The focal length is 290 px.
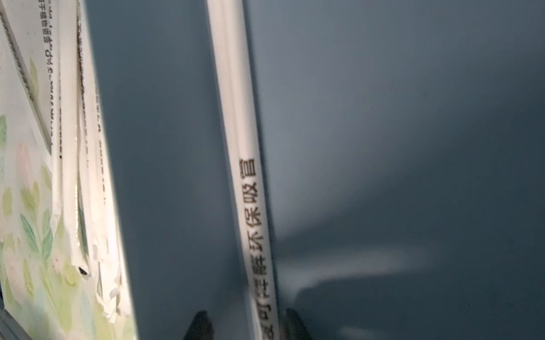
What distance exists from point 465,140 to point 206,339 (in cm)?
7.9

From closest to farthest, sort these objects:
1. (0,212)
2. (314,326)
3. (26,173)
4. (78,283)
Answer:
(314,326) → (78,283) → (26,173) → (0,212)

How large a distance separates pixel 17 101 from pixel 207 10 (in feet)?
0.793

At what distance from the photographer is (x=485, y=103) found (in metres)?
0.067

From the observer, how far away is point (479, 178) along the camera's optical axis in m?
0.070

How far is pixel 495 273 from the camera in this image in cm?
7.2

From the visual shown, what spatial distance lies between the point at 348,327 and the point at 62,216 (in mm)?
211

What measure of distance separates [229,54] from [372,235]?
0.209ft

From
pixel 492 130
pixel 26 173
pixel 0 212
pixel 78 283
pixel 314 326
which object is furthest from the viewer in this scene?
pixel 0 212

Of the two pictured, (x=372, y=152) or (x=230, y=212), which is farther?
(x=230, y=212)

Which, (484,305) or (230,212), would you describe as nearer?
(484,305)

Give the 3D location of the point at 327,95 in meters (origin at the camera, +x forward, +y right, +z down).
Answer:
(0.082, 0.014, -0.019)

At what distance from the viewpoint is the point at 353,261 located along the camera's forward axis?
88 millimetres

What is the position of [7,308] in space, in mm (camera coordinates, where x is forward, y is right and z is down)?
(360, -352, 172)

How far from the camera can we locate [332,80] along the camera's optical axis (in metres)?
0.081

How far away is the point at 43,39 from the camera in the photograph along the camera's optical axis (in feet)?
0.597

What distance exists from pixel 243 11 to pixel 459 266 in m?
0.085

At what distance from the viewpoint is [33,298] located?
282mm

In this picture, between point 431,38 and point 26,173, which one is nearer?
point 431,38

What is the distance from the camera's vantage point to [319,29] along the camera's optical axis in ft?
0.261

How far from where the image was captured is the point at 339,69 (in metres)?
0.080

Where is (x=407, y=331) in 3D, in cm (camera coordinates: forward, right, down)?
(8.4, 3.4, 3.9)

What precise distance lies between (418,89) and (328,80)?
21 mm
